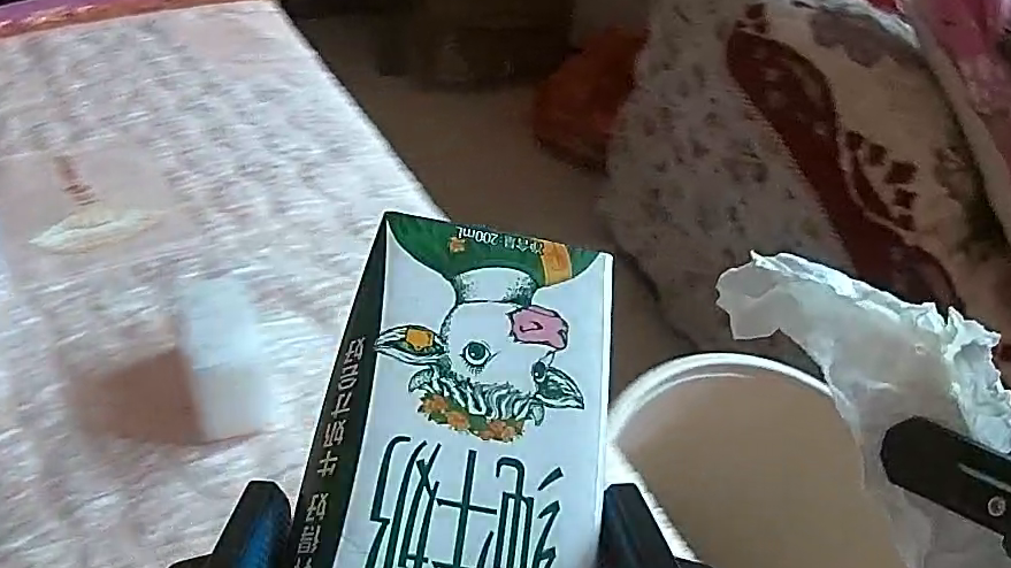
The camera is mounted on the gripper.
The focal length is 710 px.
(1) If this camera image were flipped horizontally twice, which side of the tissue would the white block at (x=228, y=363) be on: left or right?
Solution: Left
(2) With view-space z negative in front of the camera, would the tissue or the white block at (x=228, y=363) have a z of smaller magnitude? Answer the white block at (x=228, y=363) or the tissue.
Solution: The tissue
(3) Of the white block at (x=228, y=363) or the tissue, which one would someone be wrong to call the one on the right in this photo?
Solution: The white block
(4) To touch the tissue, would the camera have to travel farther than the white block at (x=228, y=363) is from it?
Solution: No
